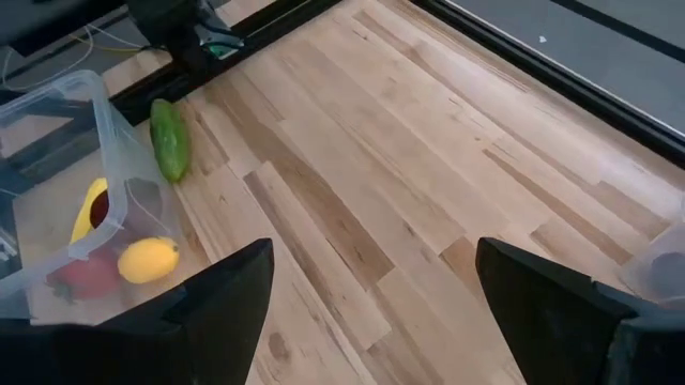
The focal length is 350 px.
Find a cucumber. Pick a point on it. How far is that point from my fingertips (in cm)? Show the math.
Where the fingertips would meet: pixel (382, 252), depth ≈ 10.9 cm
Cucumber: pixel (169, 139), depth ≈ 49.2 cm
Ahead = object depth − fingertip depth = 49.2 − 10.9 = 38.3 cm
Right of the fingertips ≈ -26.7 cm
Down from the fingertips ≈ -9.6 cm
Total distance = √(ahead² + right² + down²) = √(38.3² + (-26.7)² + (-9.6)²) = 47.7 cm
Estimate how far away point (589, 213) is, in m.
0.380
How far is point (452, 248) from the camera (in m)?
0.387
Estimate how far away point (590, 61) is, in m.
1.590
